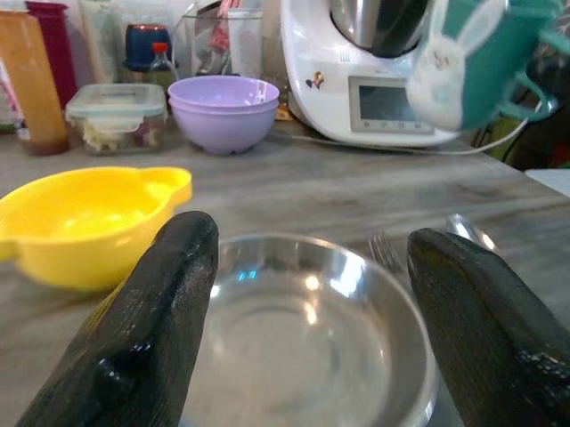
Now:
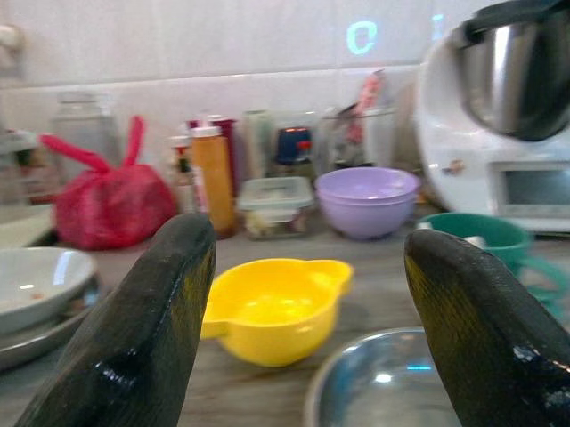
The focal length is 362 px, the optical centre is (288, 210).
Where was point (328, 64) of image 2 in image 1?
out of view
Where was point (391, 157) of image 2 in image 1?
[259, 71]
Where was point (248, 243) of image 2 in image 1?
[87, 158]
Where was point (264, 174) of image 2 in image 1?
[113, 82]
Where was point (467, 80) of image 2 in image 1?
out of view
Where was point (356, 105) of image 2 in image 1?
[219, 3]
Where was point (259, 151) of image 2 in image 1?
[105, 52]
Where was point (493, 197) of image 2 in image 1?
[350, 111]
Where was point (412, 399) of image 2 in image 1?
[247, 305]
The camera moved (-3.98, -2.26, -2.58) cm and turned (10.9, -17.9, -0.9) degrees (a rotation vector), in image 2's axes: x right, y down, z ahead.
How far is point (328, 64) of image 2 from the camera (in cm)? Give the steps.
In image 1: out of view, so can't triangulate
Estimated depth ≈ 72.8 cm
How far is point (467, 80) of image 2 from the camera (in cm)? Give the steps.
In image 1: out of view, so can't triangulate
Estimated depth ≈ 56.0 cm
